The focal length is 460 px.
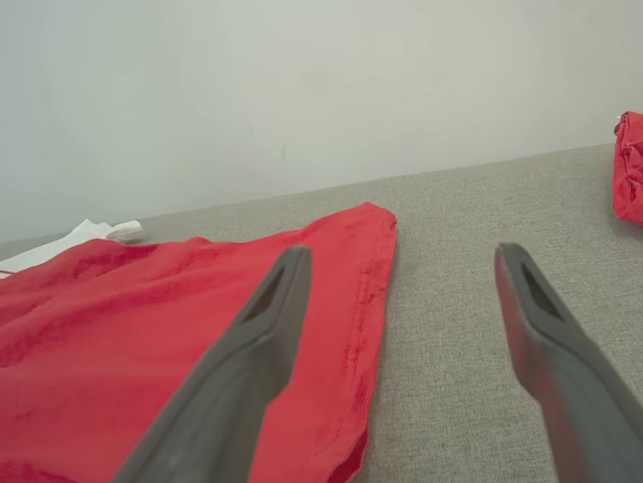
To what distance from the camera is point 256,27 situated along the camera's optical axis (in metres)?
0.57

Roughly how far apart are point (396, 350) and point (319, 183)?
16.90 inches

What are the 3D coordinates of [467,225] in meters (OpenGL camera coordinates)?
(0.110, 0.012, -0.334)

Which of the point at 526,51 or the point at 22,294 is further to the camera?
the point at 526,51

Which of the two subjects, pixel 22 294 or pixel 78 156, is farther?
pixel 78 156

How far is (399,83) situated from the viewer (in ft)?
1.87

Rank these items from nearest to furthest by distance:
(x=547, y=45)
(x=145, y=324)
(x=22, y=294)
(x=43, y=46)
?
(x=145, y=324) → (x=22, y=294) → (x=547, y=45) → (x=43, y=46)

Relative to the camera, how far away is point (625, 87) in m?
0.52

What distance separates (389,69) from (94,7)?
34.8 cm

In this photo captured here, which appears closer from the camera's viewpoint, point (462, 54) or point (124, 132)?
point (462, 54)

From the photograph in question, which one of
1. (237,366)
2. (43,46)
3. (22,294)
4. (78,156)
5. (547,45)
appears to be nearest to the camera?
(237,366)

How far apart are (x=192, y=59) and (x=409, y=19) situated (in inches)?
10.52

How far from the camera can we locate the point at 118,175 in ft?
2.27

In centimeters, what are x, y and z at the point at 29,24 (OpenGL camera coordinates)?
(-34.0, 25.6, -61.5)

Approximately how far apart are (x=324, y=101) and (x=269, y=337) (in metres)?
0.55

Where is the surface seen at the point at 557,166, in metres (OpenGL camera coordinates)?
(0.220, 0.072, -0.400)

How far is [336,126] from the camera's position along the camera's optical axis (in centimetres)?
61.0

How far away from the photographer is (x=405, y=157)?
0.61m

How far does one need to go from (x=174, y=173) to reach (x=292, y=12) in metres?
0.27

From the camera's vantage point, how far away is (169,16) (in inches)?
22.94

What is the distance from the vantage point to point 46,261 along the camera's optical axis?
404mm

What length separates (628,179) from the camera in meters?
0.28

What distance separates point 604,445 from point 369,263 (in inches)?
9.01
